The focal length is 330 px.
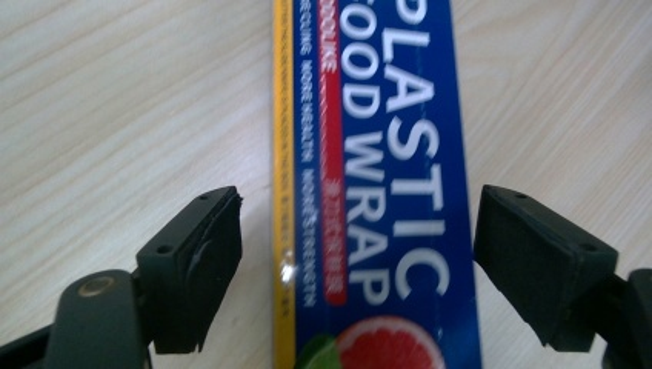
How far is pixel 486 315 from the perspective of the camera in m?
0.138

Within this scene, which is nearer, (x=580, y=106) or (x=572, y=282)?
(x=572, y=282)

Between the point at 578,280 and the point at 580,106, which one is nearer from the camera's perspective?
the point at 578,280

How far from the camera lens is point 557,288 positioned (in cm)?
6.6

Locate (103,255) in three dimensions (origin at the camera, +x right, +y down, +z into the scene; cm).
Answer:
(-7.9, 2.5, 11.8)

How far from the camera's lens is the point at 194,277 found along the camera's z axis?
0.220 feet

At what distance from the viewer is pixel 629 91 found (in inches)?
6.62

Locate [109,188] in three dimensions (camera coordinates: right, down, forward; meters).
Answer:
(-0.079, 0.001, 0.121)

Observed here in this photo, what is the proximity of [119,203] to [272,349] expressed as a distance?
78 mm

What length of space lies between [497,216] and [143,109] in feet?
0.417

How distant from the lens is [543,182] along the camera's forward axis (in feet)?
0.499

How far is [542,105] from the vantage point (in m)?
0.158

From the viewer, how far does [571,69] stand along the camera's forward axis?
0.164m

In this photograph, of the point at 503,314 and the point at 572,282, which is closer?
the point at 572,282

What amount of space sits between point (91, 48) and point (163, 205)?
67 mm

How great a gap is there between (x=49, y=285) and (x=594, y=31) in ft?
0.868

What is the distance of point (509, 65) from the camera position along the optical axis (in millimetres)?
158

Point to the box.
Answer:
(385, 154)
